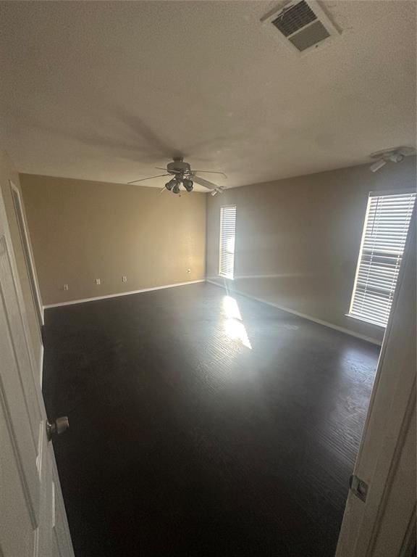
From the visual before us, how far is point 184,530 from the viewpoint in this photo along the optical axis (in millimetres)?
1268

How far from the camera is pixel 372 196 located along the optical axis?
9.78 feet

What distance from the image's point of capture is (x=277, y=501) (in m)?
1.40

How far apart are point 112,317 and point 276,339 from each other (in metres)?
2.85

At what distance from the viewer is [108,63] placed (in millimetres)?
1152

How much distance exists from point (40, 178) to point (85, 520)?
4.69 meters

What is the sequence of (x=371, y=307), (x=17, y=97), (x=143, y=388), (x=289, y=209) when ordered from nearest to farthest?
(x=17, y=97)
(x=143, y=388)
(x=371, y=307)
(x=289, y=209)

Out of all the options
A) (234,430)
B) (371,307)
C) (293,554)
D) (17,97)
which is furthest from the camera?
(371,307)

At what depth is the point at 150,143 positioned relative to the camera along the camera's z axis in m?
2.26

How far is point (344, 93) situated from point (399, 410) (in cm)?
175

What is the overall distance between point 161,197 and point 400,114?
4.48 metres

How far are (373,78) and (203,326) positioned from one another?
328 cm

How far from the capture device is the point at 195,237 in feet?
19.8

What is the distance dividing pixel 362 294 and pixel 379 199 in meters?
1.32

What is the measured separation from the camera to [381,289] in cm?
307

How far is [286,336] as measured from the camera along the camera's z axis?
3.42 metres

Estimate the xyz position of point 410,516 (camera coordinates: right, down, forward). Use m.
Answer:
(0.48, 0.56, 0.53)

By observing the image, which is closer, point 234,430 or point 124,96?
point 124,96

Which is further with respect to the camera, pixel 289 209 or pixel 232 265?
pixel 232 265

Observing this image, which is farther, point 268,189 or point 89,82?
point 268,189

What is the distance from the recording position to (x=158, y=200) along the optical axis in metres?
5.23

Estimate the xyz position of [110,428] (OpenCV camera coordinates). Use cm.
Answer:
(-83, 126, 186)

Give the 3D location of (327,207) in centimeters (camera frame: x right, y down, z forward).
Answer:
(188, -111, 348)
